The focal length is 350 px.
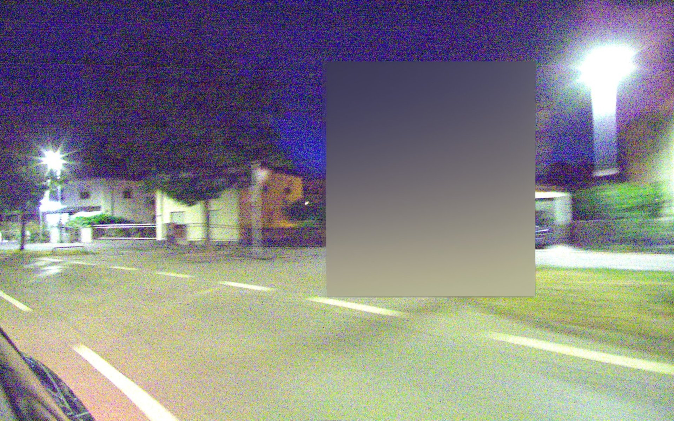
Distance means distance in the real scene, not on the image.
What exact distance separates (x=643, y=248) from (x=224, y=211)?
81.6 ft

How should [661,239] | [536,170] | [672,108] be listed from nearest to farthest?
[536,170] → [661,239] → [672,108]

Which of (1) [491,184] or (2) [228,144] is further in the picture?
(1) [491,184]

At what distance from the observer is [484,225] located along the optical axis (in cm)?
1725

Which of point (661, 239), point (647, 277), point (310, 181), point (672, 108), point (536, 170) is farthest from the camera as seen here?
point (310, 181)

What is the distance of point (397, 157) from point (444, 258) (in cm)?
941

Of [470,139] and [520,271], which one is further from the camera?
[470,139]

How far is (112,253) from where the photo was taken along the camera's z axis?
57.2ft

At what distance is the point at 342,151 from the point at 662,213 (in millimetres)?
14395

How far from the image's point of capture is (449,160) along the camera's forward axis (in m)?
18.2

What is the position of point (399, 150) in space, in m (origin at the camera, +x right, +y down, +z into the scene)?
(3.73, -3.13, 19.23)

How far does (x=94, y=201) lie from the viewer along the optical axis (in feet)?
111

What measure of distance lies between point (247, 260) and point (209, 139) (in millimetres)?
5267

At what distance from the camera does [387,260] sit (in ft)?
36.2

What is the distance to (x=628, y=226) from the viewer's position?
1178 cm

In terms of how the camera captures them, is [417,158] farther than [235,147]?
Yes

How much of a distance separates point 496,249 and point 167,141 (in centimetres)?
1379

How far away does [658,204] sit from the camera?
486 inches

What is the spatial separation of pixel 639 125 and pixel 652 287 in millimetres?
18661

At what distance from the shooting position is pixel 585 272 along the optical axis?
6652 mm

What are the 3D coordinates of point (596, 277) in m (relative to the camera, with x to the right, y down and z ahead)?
(4.69, 1.17, 6.19)

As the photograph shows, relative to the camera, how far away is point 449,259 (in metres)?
10.6

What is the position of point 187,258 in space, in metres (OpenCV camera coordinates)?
(-5.69, 1.86, 13.78)
